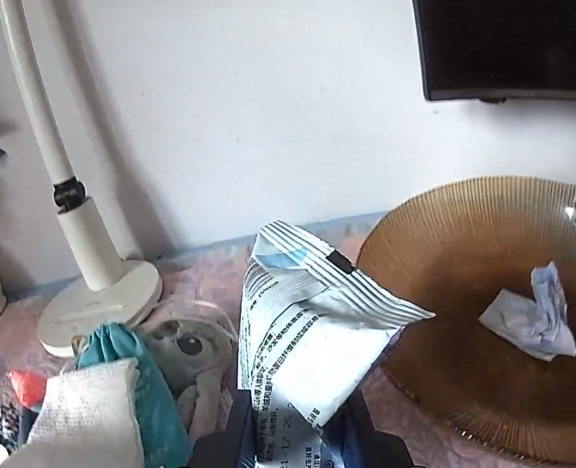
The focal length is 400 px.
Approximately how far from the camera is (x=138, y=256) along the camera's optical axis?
1.674ft

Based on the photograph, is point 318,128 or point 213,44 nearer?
point 213,44

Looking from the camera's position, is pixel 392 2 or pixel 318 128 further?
pixel 318 128

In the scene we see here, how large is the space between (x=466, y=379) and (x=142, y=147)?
40.5 centimetres

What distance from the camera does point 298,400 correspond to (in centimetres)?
9.8

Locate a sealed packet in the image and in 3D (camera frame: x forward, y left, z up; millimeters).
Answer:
(309, 359), at (99, -6, -32)

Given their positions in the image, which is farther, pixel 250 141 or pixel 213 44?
pixel 250 141

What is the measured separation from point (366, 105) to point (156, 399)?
0.36 meters

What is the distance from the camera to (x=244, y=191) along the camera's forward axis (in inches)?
18.67

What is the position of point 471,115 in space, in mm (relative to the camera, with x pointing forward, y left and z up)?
(430, -218, 151)

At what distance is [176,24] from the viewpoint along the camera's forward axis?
364 millimetres

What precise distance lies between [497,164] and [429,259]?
0.755 ft

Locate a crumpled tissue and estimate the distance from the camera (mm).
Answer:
[533, 318], 251 mm

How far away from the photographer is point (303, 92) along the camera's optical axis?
41.5 cm

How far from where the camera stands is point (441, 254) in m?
0.34

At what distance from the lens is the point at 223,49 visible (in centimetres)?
38.4

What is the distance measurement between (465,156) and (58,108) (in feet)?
1.62

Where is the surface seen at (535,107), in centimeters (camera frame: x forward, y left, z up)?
(42.0, -31.2, 17.6)

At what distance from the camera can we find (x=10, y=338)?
0.40 meters
